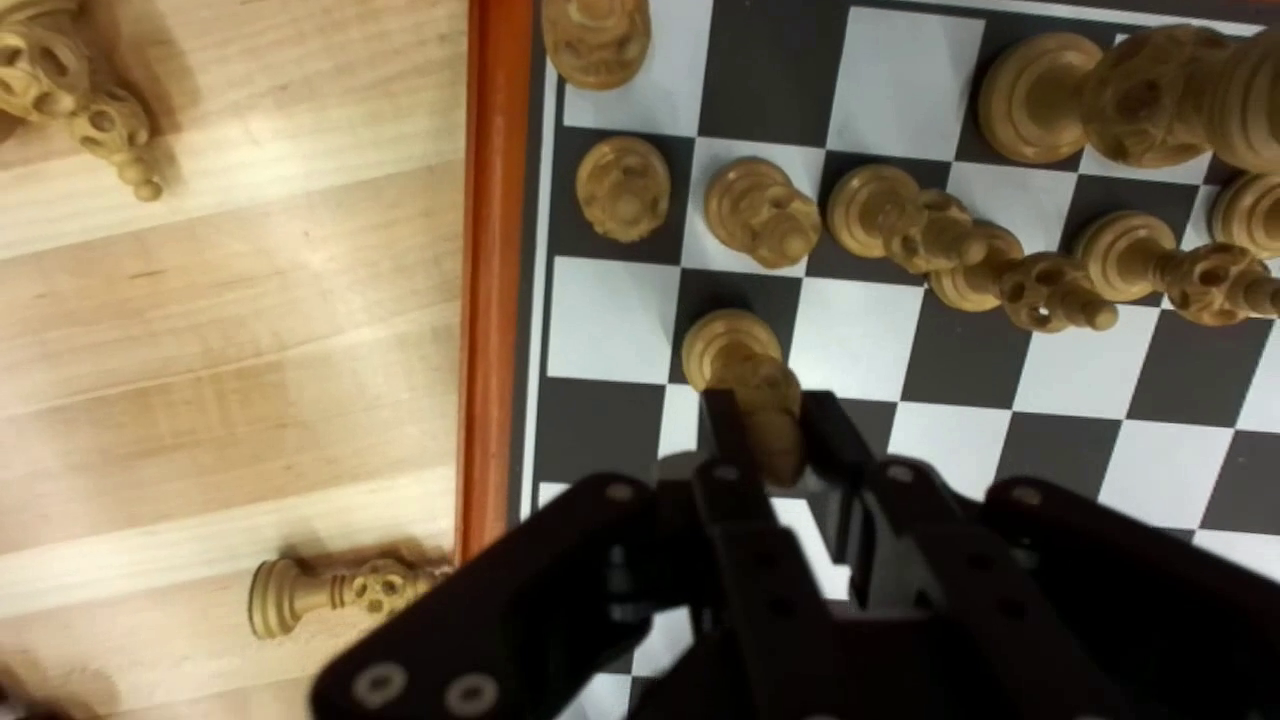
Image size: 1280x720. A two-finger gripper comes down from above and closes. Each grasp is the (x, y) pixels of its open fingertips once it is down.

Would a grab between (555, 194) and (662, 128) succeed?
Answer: Yes

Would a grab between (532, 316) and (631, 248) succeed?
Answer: No

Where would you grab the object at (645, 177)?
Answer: [[573, 225], [678, 153]]

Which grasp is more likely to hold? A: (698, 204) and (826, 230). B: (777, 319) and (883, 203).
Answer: A

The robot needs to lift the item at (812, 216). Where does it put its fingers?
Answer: [[718, 279], [812, 149]]

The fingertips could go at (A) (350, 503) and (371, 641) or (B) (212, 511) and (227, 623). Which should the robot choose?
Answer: A

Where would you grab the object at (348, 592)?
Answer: [[344, 533], [351, 615]]

